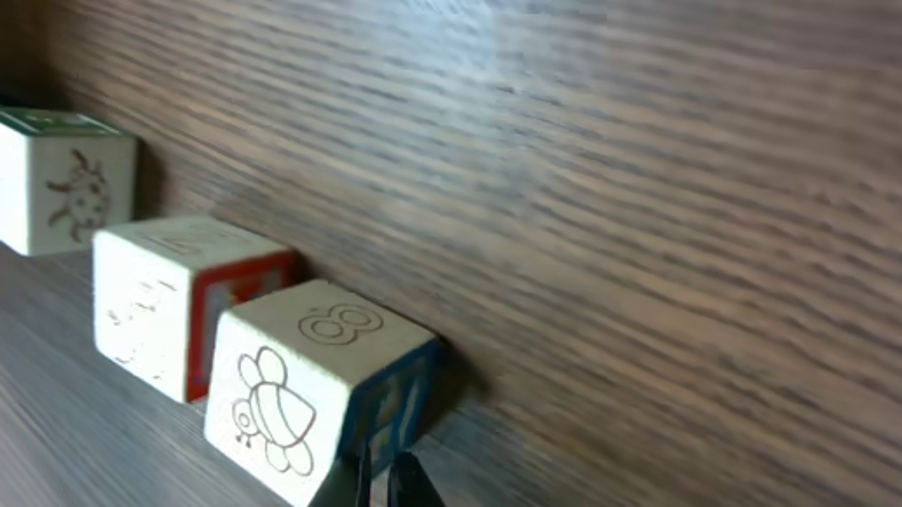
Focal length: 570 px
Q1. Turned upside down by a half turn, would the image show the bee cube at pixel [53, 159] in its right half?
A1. Yes.

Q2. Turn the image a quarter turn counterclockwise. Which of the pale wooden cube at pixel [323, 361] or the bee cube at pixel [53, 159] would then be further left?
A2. The bee cube.

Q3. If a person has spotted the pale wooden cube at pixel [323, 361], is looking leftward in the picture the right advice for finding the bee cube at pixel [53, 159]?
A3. Yes.

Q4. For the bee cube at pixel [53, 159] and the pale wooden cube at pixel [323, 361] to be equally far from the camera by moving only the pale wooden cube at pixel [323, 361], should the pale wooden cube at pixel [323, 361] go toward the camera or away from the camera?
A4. Away from the camera.

